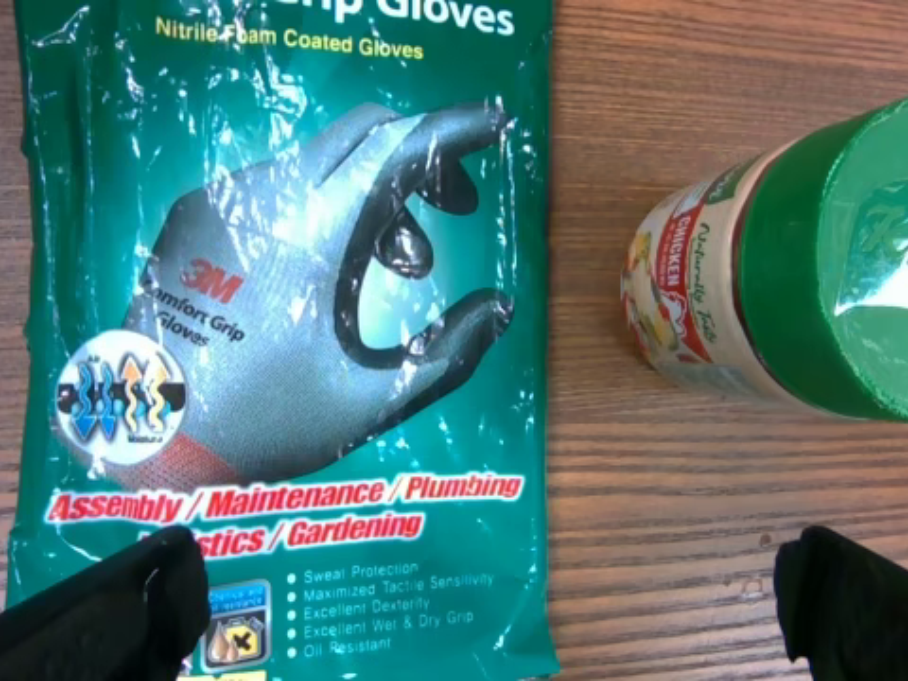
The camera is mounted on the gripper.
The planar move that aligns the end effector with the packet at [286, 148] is 5.3 cm to the left and 4.8 cm up.
